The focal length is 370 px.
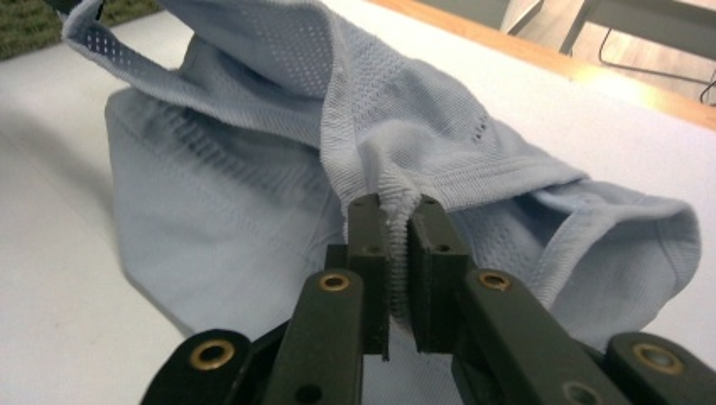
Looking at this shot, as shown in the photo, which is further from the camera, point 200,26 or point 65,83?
point 65,83

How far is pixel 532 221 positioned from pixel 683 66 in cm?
228.8

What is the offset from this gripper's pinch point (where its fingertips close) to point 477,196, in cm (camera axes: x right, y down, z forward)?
(3.2, -0.8, 1.2)

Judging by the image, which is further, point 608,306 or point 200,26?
point 200,26

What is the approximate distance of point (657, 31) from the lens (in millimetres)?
1323

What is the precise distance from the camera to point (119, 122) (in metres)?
0.201

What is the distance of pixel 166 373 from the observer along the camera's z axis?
0.051 metres

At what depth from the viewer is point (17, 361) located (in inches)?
6.67

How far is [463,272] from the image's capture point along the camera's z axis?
0.077 meters

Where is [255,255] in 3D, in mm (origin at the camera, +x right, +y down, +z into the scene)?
(-50, 26, 180)

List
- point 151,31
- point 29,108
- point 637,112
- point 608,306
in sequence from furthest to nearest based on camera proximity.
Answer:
1. point 151,31
2. point 637,112
3. point 29,108
4. point 608,306

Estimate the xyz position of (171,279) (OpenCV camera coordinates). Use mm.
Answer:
(-93, 39, 183)

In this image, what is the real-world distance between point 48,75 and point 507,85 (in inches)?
16.23

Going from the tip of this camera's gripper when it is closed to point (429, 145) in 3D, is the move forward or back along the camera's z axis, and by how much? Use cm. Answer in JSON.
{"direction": "forward", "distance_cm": 4.4}

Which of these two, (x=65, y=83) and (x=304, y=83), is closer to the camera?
(x=304, y=83)

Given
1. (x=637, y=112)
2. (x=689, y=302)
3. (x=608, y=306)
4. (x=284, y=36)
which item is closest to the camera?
(x=608, y=306)

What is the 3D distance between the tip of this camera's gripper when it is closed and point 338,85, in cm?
7.6

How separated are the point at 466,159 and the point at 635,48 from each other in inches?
90.91

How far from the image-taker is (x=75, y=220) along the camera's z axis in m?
0.222

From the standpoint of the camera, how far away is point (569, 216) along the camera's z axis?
12.8 centimetres

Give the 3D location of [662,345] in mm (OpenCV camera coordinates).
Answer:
(47, 22, 56)

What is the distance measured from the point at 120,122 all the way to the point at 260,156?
83 mm

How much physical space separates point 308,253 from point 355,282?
0.108 m

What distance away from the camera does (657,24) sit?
4.306 feet

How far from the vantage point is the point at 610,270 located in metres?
0.144

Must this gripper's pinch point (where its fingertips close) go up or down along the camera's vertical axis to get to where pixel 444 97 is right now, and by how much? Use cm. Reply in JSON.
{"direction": "up", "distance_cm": 5.4}
